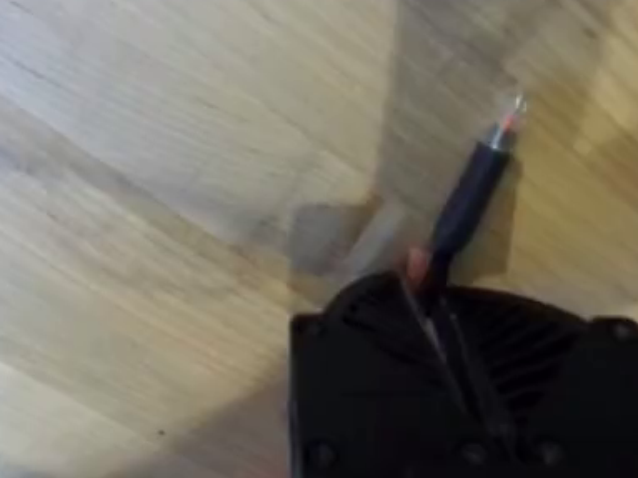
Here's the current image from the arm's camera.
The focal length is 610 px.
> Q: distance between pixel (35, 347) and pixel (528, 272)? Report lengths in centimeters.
About 17.6 centimeters.
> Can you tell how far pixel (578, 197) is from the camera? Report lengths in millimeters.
Close to 200 millimeters.
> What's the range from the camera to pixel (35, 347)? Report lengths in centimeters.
Its depth is about 21.3 centimeters.
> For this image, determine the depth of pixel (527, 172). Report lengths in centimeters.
Pixel (527, 172) sits about 19.6 centimeters away.
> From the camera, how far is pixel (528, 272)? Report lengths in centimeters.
Its depth is about 21.1 centimeters.
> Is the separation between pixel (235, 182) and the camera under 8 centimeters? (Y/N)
N.
